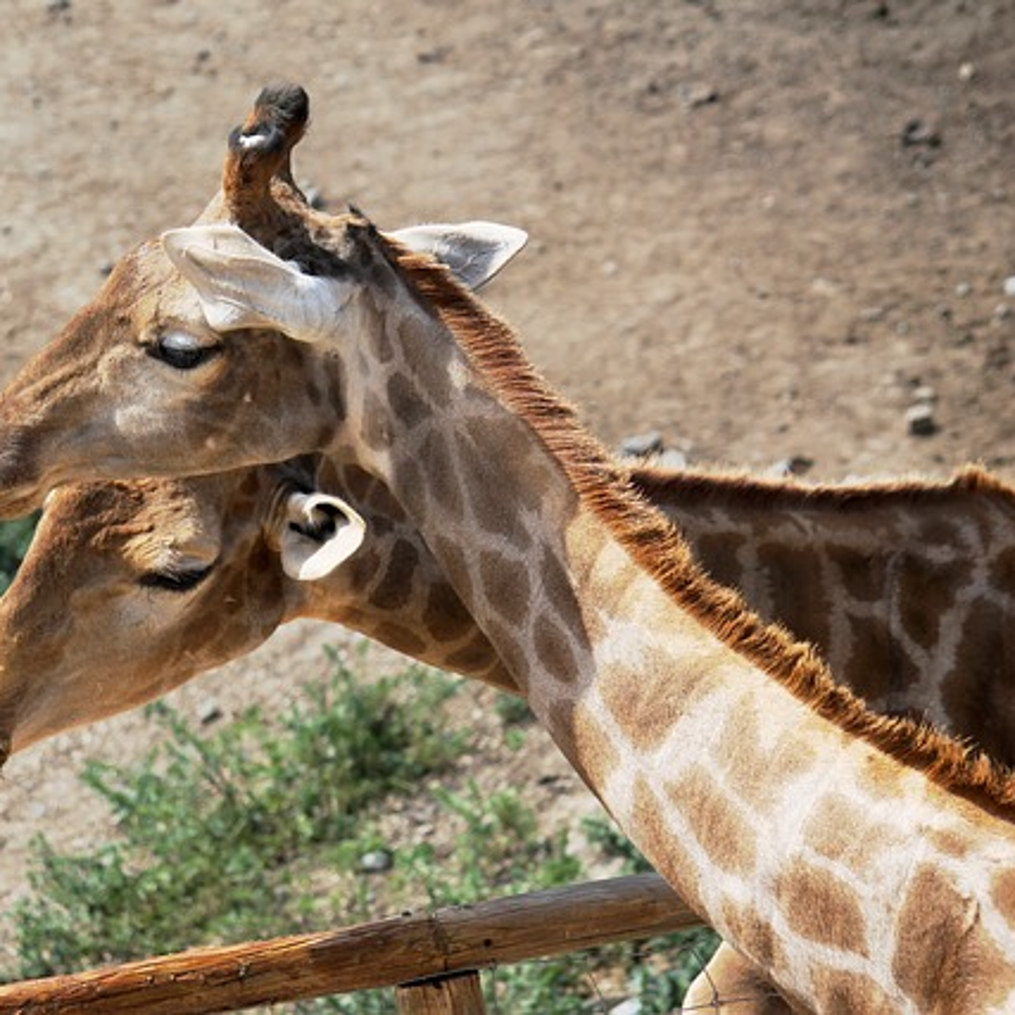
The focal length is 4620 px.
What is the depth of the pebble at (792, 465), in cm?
1596.5
